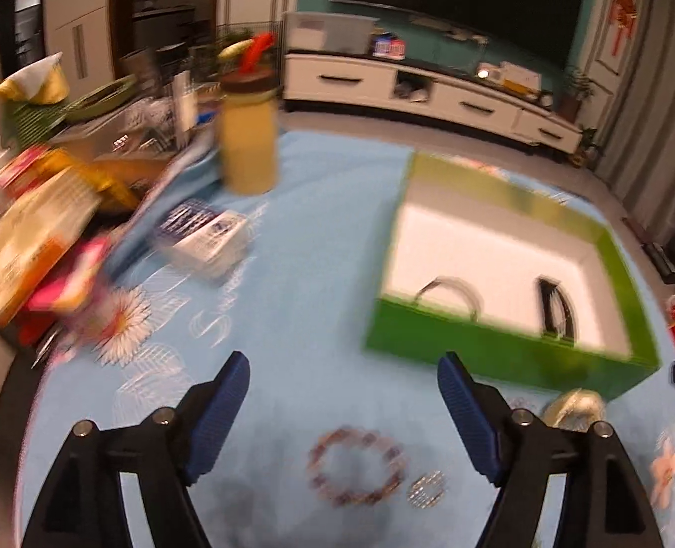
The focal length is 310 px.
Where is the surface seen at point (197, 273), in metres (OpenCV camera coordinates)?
(-0.123, -0.001, 0.249)

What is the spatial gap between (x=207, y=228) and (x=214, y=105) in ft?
0.630

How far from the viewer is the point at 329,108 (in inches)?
64.14

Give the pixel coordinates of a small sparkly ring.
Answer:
[424, 489]

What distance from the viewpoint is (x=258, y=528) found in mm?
134

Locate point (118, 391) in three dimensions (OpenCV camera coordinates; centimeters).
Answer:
(-16.5, 8.8, 17.5)

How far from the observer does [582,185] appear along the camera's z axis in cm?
162.7

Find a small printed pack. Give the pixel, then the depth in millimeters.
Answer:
(207,237), 243 millimeters

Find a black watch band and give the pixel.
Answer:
(554, 307)

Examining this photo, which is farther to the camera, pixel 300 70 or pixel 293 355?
pixel 300 70

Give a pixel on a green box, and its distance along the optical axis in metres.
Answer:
(497,347), 0.178 metres

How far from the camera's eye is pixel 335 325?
239 millimetres

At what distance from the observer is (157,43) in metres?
1.963

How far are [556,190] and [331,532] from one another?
24.66 inches

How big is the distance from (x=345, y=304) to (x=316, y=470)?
0.441 feet

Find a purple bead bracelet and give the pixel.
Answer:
[356, 471]

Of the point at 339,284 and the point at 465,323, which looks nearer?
the point at 465,323

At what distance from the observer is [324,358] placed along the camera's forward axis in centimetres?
21.9

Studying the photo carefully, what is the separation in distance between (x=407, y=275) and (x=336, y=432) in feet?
0.503

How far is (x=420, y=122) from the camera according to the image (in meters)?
1.671

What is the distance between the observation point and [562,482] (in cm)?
15.2

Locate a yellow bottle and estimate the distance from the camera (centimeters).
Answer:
[247, 142], 29.4 centimeters
